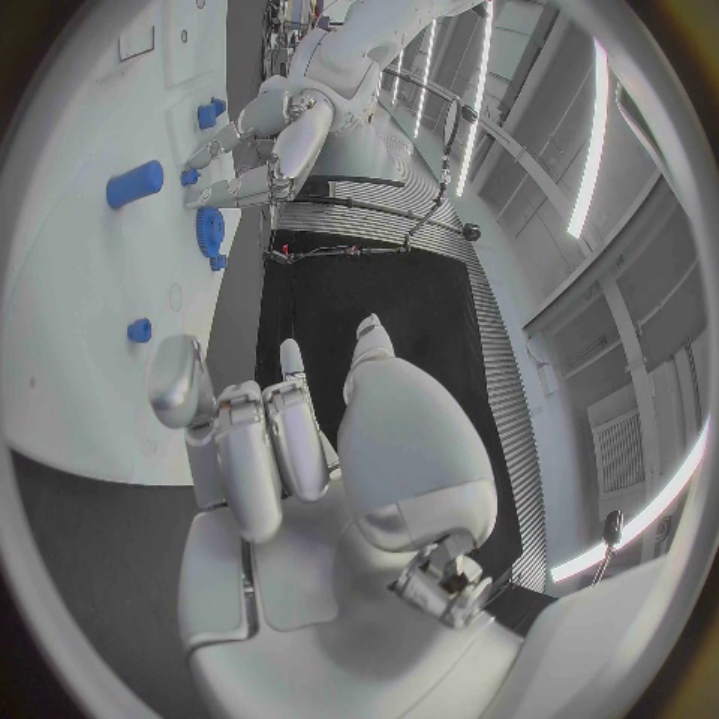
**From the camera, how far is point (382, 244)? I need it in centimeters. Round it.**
approximately 120 centimeters

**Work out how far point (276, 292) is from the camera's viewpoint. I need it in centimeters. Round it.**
approximately 96 centimeters

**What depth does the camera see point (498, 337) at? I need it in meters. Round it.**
approximately 1.33 meters

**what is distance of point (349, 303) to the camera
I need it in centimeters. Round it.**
approximately 103 centimeters

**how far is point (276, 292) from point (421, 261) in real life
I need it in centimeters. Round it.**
approximately 93 centimeters

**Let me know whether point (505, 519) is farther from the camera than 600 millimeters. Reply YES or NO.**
YES

